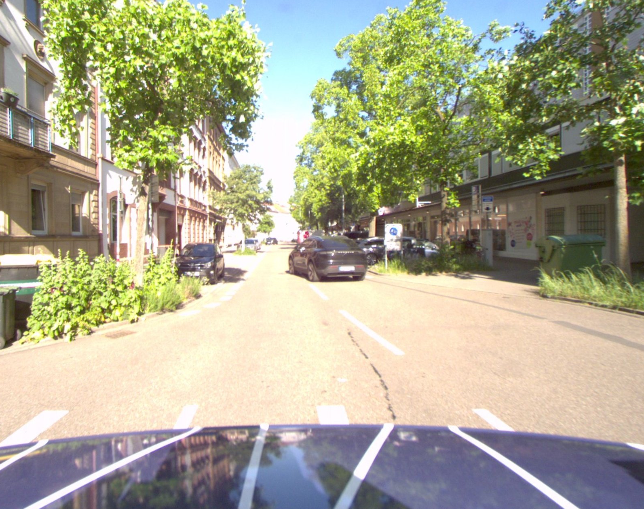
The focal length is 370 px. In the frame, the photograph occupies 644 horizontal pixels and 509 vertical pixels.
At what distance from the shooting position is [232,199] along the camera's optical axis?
30448 mm

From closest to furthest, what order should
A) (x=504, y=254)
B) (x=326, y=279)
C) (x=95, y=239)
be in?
(x=326, y=279) < (x=95, y=239) < (x=504, y=254)

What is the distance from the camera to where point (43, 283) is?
17.8 feet

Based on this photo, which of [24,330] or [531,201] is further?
[531,201]

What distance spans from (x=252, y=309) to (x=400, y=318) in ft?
10.9

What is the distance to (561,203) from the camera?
64.1 ft

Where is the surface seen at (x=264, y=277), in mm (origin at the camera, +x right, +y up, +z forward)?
(-2639, -984, 15905)

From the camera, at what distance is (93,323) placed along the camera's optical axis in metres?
6.05

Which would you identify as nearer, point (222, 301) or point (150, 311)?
point (150, 311)

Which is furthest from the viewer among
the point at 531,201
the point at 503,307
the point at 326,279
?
the point at 531,201

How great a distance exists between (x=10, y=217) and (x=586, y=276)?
1525 cm

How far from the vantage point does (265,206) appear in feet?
109

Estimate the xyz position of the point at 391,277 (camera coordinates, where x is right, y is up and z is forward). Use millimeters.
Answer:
(2670, -901, 15769)

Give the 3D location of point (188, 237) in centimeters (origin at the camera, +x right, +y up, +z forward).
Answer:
(-1135, 140, 2952)

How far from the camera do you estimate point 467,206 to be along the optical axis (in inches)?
1106

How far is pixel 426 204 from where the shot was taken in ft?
117

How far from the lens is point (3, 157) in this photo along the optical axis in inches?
349

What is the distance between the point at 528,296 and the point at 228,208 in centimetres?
2410

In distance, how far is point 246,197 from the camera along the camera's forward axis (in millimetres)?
29887

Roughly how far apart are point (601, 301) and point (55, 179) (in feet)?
52.3

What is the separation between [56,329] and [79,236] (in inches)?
388

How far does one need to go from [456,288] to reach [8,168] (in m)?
14.3

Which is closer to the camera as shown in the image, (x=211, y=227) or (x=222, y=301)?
(x=222, y=301)
